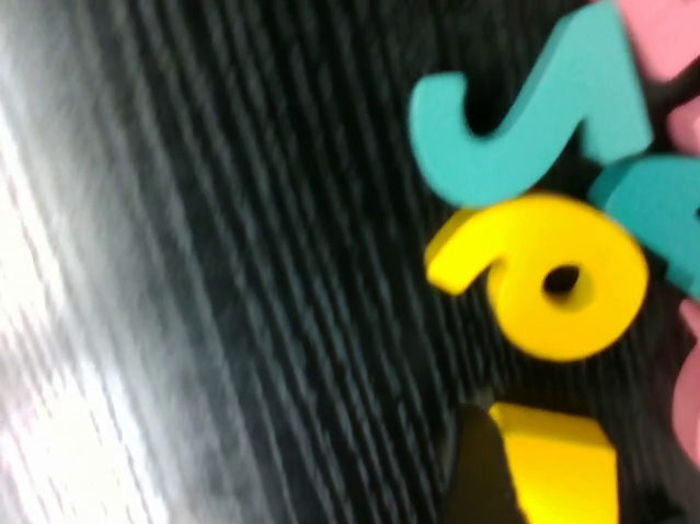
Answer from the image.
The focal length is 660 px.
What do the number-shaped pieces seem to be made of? Foam, plastic or painted wood
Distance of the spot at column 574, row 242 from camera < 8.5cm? no
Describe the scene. Several colourful toy pieces, some shaped like numbers, lie on a dark ridged surface. They are yellow, teal and pink and are grouped along the right side. Bright light reflects off the surface on the left, and the image is somewhat blurry.
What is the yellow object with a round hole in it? A toy number, 6 or 9
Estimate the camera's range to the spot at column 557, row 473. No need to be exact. 13cm
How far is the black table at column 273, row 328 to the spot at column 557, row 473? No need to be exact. 6cm
